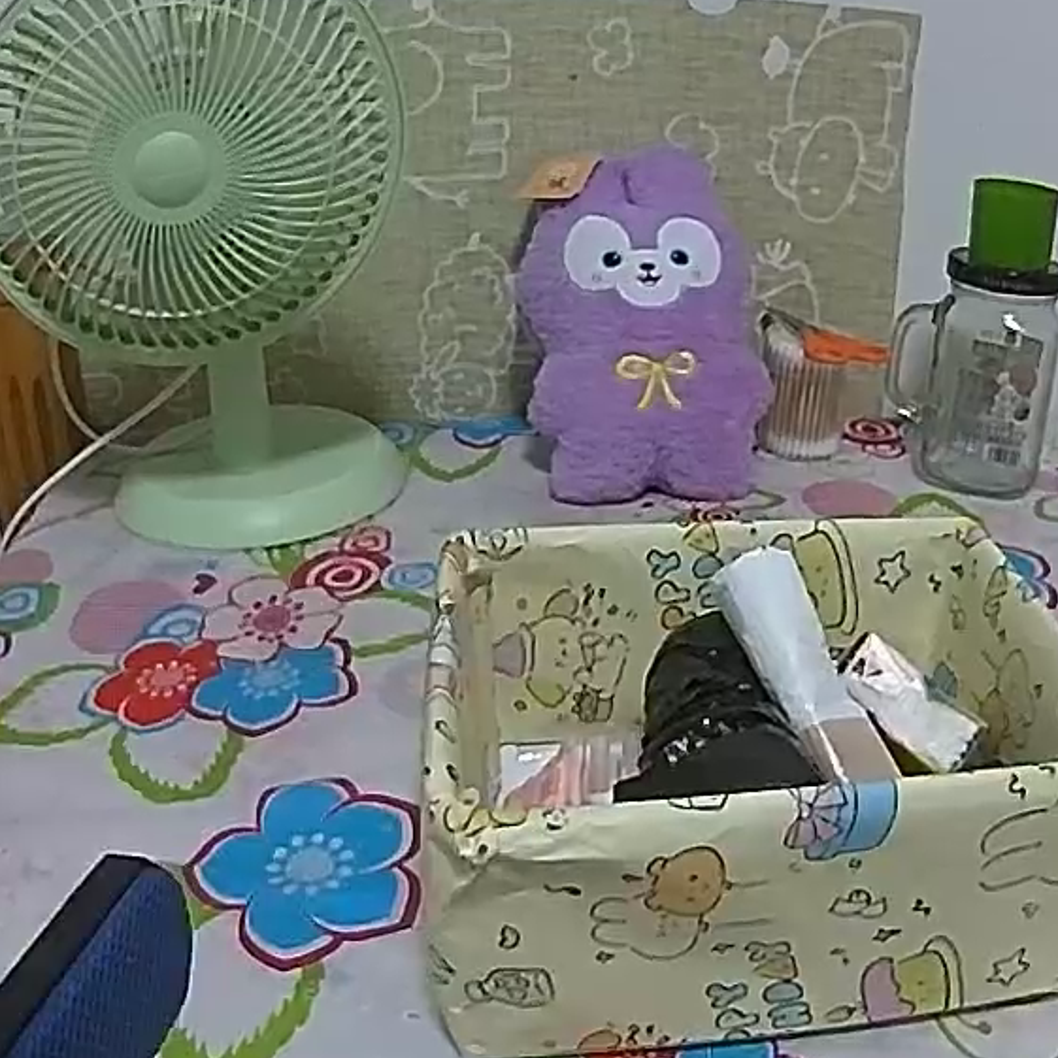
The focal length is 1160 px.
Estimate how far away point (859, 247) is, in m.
0.76
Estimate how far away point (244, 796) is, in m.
0.41
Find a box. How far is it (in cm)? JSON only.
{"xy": [742, 915], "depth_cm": 28.6}
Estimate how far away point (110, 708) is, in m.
0.45
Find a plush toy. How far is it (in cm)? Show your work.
Position in the image: (647, 396)
Edge pixels: (541, 338), (753, 318)
Span in pixels = sqrt((753 - 541)^2 + (338 - 318)^2) = 213 px
Real span: about 12.4 cm
Distance from the camera = focal length * real span / span in pixels = 1160 * 12.4 / 213 = 67.5 cm
